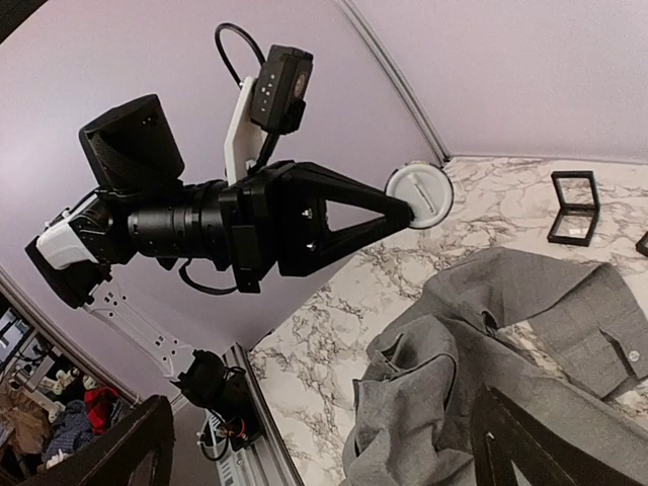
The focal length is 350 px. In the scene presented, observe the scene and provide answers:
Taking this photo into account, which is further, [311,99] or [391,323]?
[311,99]

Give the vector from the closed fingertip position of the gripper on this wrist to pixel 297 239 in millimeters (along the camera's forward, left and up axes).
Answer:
(123, 13, 52)

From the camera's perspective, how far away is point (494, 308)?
41.1cm

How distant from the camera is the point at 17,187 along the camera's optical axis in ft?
1.812

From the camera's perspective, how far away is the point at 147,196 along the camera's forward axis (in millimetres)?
226

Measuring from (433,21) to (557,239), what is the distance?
19.45 inches

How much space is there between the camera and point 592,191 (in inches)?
15.33

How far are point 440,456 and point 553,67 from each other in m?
0.604

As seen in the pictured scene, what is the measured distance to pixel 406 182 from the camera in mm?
211

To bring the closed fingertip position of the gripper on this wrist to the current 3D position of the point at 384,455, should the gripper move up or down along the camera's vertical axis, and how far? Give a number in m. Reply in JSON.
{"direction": "down", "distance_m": 0.119}

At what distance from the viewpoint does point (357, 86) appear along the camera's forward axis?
2.638 feet

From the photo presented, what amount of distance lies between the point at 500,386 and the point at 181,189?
0.371m

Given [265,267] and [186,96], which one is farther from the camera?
[186,96]

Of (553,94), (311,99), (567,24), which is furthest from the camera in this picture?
(311,99)

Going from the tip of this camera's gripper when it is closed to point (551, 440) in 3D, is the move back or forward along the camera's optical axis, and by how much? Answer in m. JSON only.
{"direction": "back", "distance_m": 0.034}

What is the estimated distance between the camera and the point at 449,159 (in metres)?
0.897

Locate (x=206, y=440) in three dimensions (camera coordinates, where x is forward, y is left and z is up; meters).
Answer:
(0.572, 0.210, -0.384)

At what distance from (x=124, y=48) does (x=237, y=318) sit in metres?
0.665

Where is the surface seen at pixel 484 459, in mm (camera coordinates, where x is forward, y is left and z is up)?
(83, -51, -66)

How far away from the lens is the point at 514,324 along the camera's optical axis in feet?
1.271

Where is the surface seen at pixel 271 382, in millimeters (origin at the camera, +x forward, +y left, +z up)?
(609, 81, -263)

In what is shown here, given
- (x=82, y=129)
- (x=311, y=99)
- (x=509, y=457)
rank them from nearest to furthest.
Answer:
(x=509, y=457), (x=82, y=129), (x=311, y=99)

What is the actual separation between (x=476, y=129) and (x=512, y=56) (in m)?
0.241

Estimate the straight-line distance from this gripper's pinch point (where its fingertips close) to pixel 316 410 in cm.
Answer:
44.6

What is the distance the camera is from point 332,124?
0.796 m

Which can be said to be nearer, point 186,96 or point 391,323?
point 391,323

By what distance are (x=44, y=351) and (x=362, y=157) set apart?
98.3 cm
